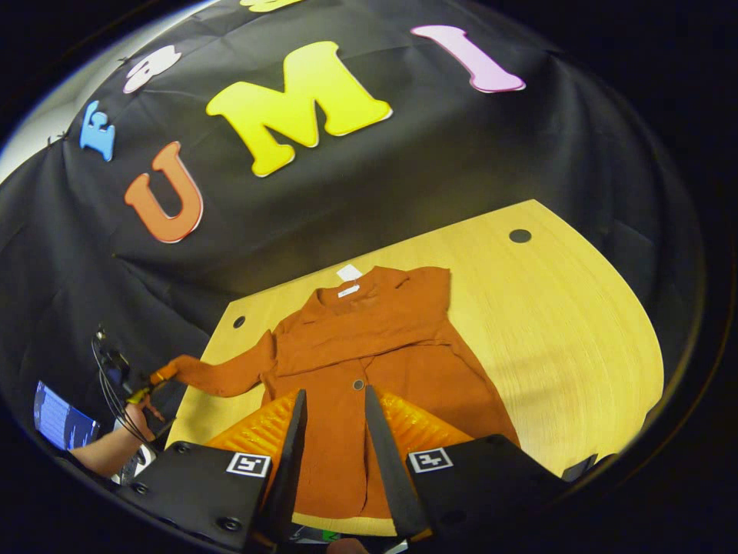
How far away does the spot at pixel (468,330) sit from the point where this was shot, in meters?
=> 0.407
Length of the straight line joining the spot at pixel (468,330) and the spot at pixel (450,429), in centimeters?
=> 34.9
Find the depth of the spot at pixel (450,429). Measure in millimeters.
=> 88
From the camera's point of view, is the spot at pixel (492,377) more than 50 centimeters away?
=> No.
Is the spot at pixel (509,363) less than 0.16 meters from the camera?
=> No.
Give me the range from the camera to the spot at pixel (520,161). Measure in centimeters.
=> 50.2
